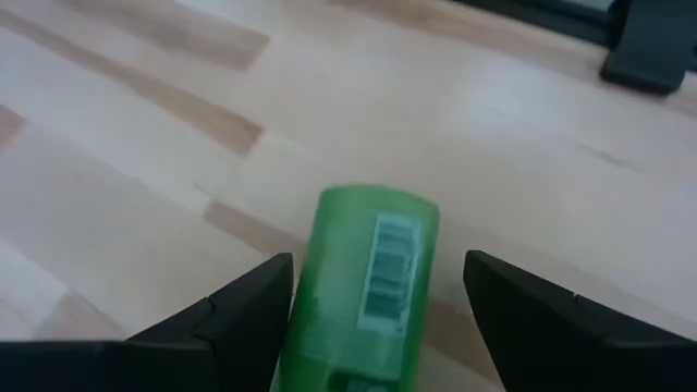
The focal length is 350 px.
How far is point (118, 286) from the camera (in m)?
0.13
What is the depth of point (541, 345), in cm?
7.1
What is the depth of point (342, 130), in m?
0.15
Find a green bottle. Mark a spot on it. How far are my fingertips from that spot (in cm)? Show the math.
Where the fingertips would meet: at (383, 261), depth ≈ 11.0 cm
Green bottle: at (359, 309), depth ≈ 9.0 cm
Ahead = object depth − fingertip depth = 9.0 − 11.0 = -2.0 cm
Right of the fingertips ≈ -0.8 cm
Down from the fingertips ≈ 0.9 cm
Distance = √(ahead² + right² + down²) = √((-2.0)² + (-0.8)² + 0.9²) = 2.3 cm
